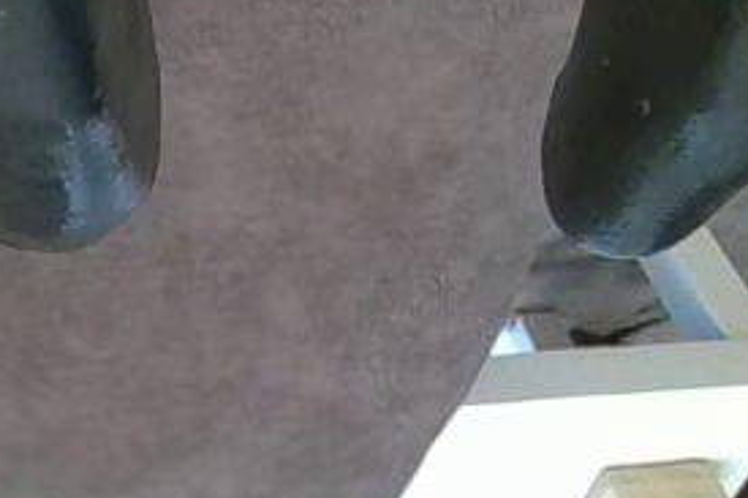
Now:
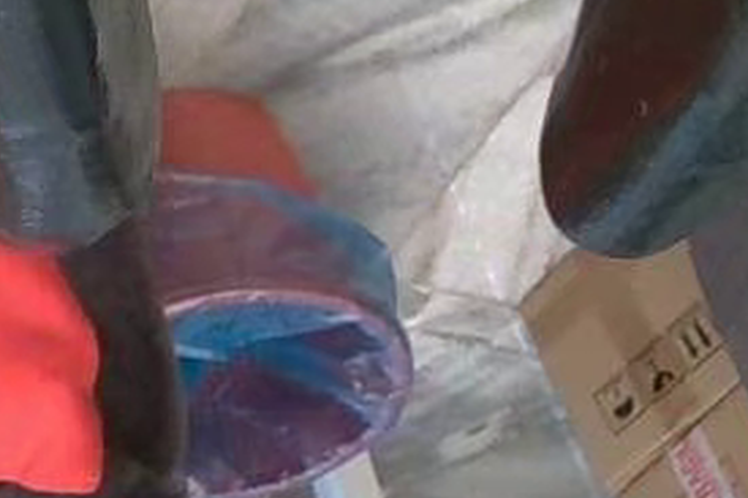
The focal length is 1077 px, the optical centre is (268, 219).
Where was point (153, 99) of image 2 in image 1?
moved
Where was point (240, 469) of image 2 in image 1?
hidden
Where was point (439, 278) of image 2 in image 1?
hidden
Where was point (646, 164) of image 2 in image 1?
on the gripper
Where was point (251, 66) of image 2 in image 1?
out of view
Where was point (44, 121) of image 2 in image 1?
on the gripper
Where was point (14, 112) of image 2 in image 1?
on the gripper
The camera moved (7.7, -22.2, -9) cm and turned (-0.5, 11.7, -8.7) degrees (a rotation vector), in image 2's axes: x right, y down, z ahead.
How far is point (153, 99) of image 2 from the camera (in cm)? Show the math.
Match in image 1: it moved, so can't triangulate
Depth by eye ≈ 9.6 cm
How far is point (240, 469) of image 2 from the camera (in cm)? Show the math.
Match in image 1: hidden, so can't triangulate
Depth by eye ≈ 89.3 cm
